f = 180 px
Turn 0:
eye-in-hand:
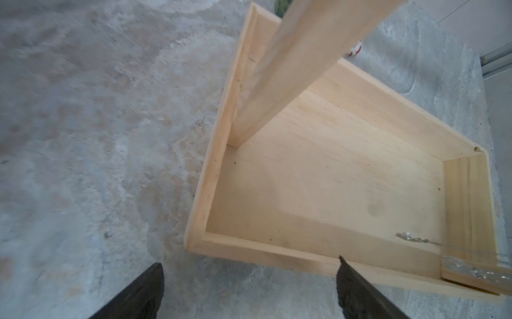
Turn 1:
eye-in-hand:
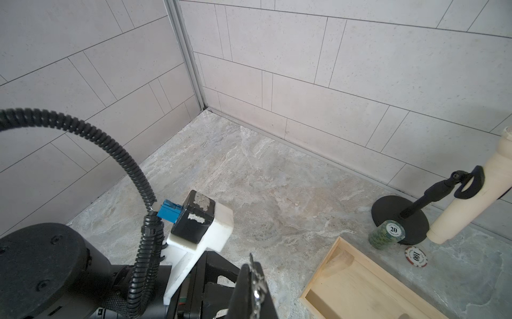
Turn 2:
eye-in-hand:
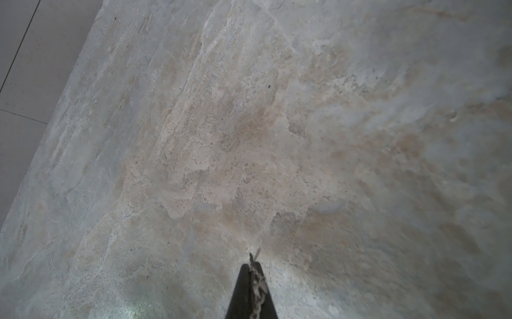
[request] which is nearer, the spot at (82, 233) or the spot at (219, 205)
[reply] the spot at (219, 205)
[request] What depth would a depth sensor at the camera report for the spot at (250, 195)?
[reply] around 5.5 inches
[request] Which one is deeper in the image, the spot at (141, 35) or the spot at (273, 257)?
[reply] the spot at (141, 35)
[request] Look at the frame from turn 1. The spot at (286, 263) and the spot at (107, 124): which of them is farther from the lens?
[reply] the spot at (107, 124)
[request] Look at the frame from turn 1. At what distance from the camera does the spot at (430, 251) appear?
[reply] around 15.6 inches
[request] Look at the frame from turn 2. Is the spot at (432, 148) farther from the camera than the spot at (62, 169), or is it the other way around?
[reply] the spot at (62, 169)
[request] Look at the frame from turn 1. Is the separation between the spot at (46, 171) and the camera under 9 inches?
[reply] no
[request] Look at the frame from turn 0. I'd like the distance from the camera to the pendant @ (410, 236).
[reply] around 7.6 inches
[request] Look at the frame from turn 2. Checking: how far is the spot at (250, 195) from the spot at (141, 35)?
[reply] around 9.8 inches
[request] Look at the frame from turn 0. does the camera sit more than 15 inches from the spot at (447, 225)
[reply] no
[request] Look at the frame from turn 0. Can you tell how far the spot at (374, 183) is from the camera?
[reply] around 7.4 inches
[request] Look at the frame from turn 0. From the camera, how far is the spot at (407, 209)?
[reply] around 7.9 inches
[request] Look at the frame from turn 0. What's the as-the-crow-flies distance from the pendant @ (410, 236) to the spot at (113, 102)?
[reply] around 11.7 inches
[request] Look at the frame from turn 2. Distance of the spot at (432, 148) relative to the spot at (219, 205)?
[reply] around 5.6 inches
